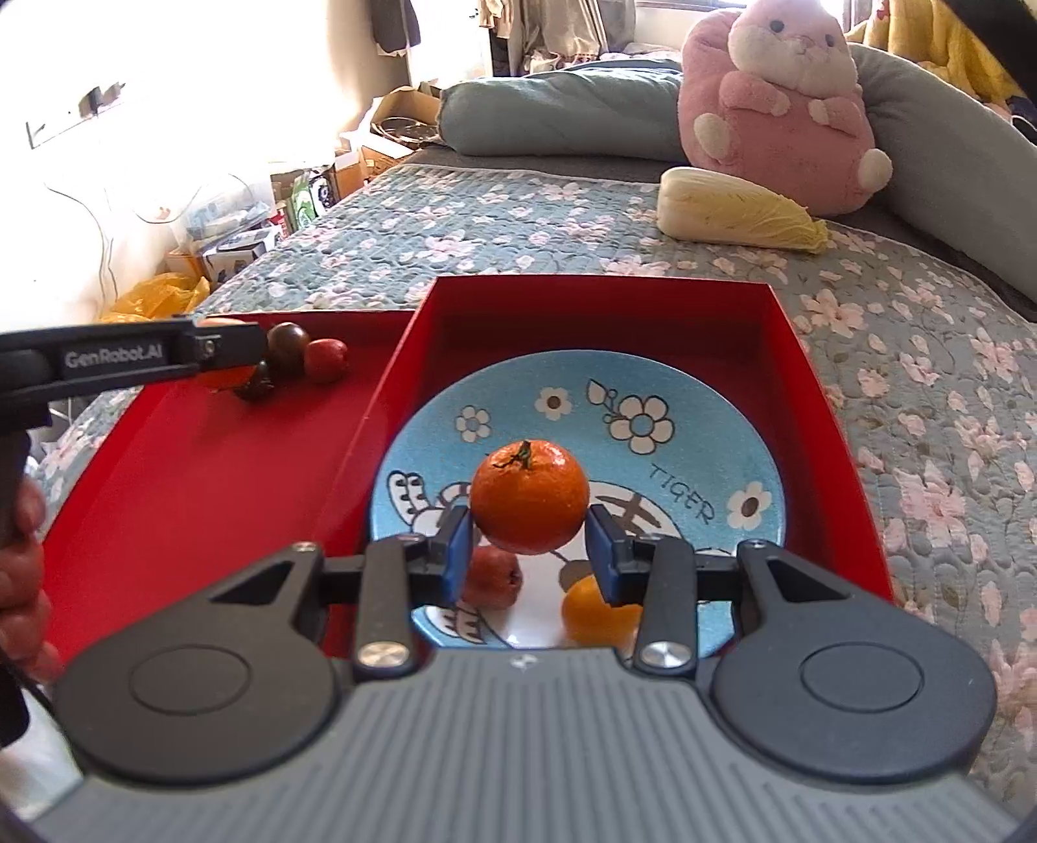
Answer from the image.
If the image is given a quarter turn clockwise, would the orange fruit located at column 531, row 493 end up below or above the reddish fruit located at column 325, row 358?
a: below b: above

a

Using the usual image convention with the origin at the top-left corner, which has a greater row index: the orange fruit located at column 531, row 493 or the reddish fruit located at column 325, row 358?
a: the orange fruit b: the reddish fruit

a

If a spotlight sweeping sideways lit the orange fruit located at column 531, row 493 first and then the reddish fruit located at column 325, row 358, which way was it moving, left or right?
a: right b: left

b

